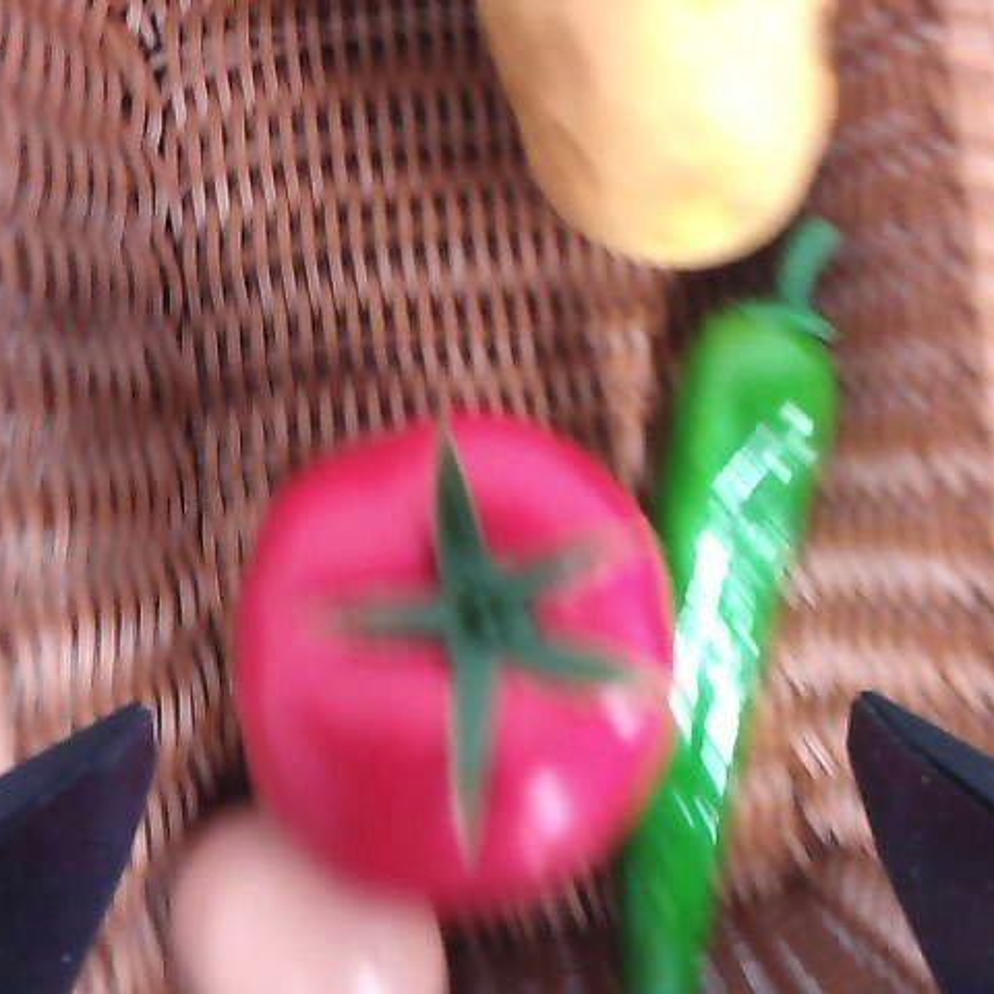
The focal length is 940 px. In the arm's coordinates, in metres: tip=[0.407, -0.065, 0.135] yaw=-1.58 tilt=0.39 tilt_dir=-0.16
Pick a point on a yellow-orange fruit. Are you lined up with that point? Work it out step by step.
Yellow-orange fruit: at (667, 112)
Going straight down, the gripper lands at: (504, 695)
Error right in the image ≈ 0.030 m
Error up in the image ≈ 0.099 m
Image right, in the arm's axes = (cos(yaw), sin(yaw)) = (cos(-1.58), sin(-1.58)) = (-0.009, -1.000)
Image up, in the arm's axes = (-sin(yaw), cos(yaw)) = (1.000, -0.009)
Move = error right · image right + error up · image up = 0.030 · (-0.009, -1.000) + 0.099 · (1.000, -0.009) = (0.099, -0.031) m
Target = tip + move = (0.407, -0.065) + (0.099, -0.031) = (0.506, -0.096) m
Length of the move = √(0.099² + (-0.031)²) = 0.104 m
Lined up (within 0.02 m)? 0.104 ≥ 0.02, so no
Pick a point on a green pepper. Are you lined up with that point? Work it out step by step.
Green pepper: at (729, 601)
Going straight down, the gripper lands at: (504, 695)
Error right in the image ≈ 0.049 m
Error up in the image ≈ 0.010 m
Image right, in the arm's axes = (cos(yaw), sin(yaw)) = (cos(-1.58), sin(-1.58)) = (-0.009, -1.000)
Image up, in the arm's axes = (-sin(yaw), cos(yaw)) = (1.000, -0.009)
Move = error right · image right + error up · image up = 0.049 · (-0.009, -1.000) + 0.010 · (1.000, -0.009) = (0.010, -0.049) m
Target = tip + move = (0.407, -0.065) + (0.010, -0.049) = (0.417, -0.114) m
Length of the move = √(0.010² + (-0.049)²) = 0.050 m
Lined up (within 0.02 m)? 0.050 ≥ 0.02, so no
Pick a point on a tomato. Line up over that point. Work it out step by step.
Tomato: at (450, 655)
Going straight down, the gripper lands at: (504, 695)
Error right in the image ≈ -0.008 m
Error up in the image ≈ 0.006 m
Image right, in the arm's axes = (cos(yaw), sin(yaw)) = (cos(-1.58), sin(-1.58)) = (-0.009, -1.000)
Image up, in the arm's axes = (-sin(yaw), cos(yaw)) = (1.000, -0.009)
Move = error right · image right + error up · image up = -0.008 · (-0.009, -1.000) + 0.006 · (1.000, -0.009) = (0.006, 0.008) m
Target = tip + move = (0.407, -0.065) + (0.006, 0.008) = (0.413, -0.057) m
Length of the move = √(0.006² + 0.008²) = 0.010 m
Lined up already (within 0.02 m)? 0.010 < 0.02, so yes
